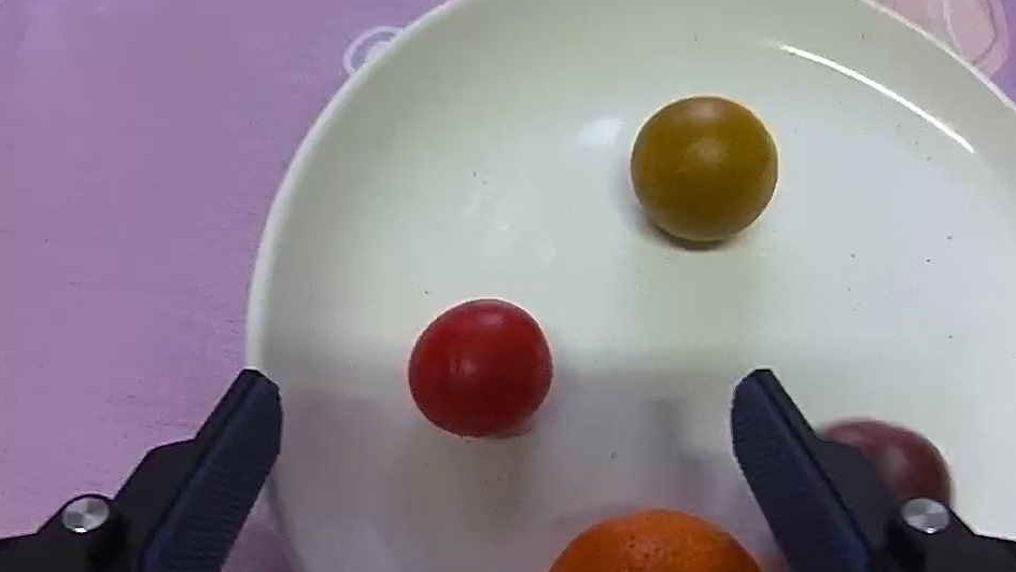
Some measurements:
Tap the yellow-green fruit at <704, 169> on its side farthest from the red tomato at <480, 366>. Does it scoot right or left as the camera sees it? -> Left
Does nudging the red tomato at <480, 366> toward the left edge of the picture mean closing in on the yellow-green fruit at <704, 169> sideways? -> No
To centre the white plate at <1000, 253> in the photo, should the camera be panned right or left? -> Right
